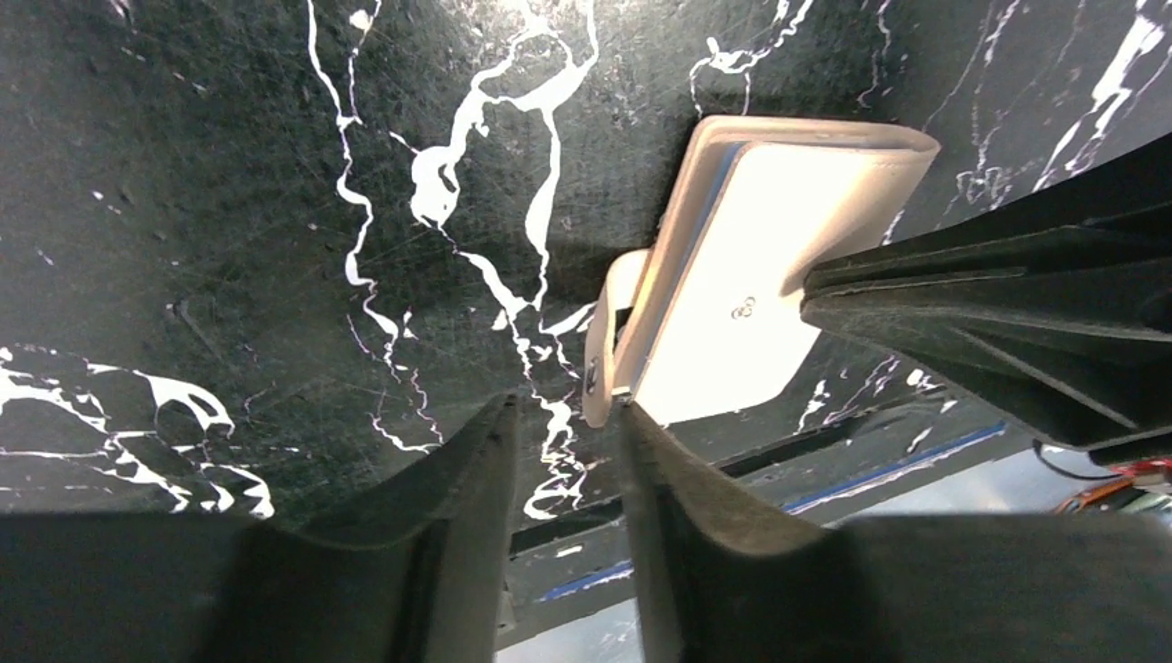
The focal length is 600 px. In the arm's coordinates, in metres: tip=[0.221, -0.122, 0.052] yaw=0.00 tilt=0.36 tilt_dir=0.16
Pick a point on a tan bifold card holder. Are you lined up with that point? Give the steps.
Tan bifold card holder: pixel (791, 192)
Going straight down, the gripper lands at: (521, 307)
Offset right in the picture: about 0.067 m
Offset up in the picture: about 0.036 m
Picture right, in the arm's axes = (cos(yaw), sin(yaw)) = (cos(0.00), sin(0.00)) = (1.000, 0.000)
Picture up, in the arm's axes = (-sin(yaw), cos(yaw)) = (0.000, 1.000)
Move = offset right * picture right + offset up * picture up = 0.067 * (1.000, 0.000) + 0.036 * (0.000, 1.000) = (0.067, 0.036) m
New position = tip + move = (0.221, -0.122) + (0.067, 0.036) = (0.288, -0.086) m
Distance to move = sqrt(0.067^2 + 0.036^2) = 0.076 m
Lined up (within 0.02 m)? 0.076 >= 0.02, so no
